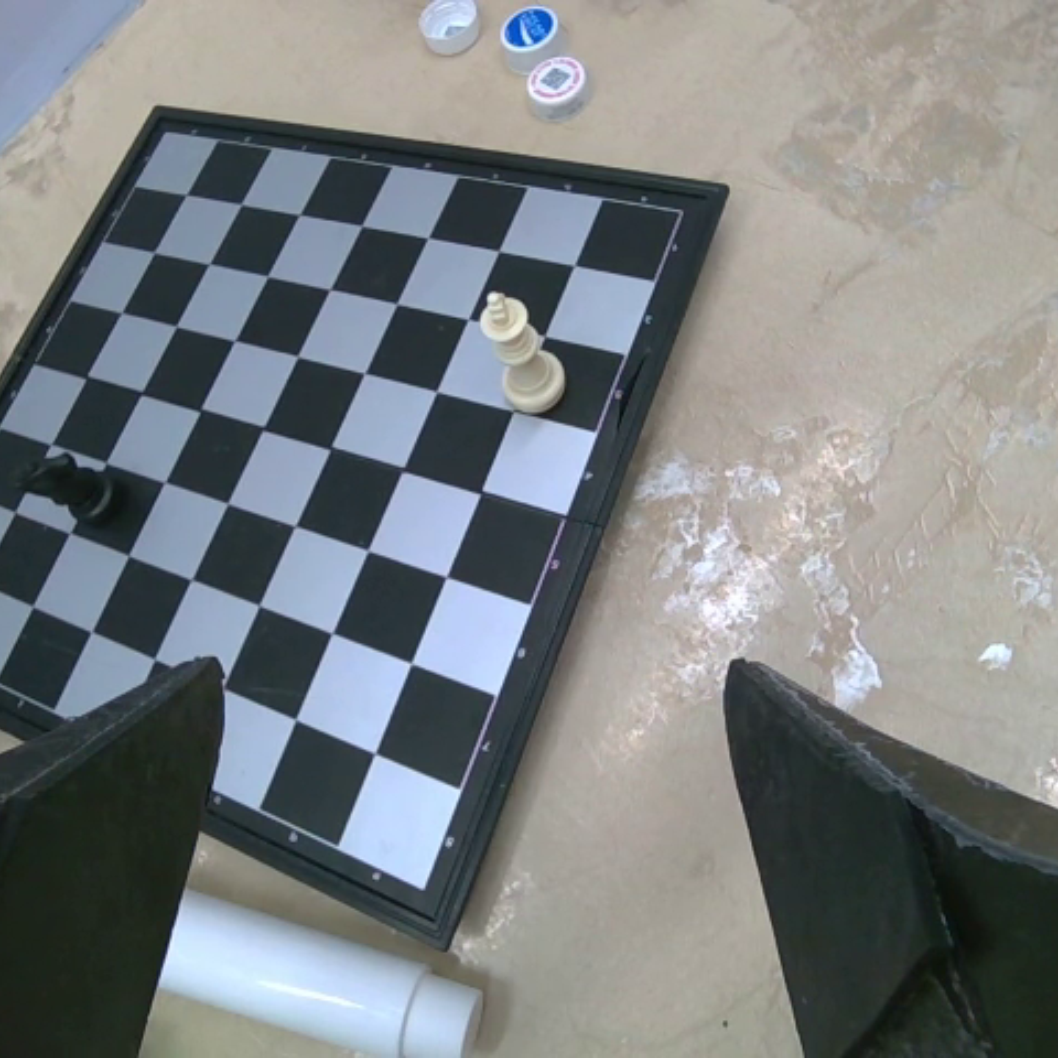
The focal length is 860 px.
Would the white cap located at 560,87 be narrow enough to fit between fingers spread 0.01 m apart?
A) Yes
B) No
B) No
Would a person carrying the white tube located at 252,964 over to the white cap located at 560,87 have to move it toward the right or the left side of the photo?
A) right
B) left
A) right
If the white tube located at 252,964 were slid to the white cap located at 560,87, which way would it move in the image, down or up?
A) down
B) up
B) up
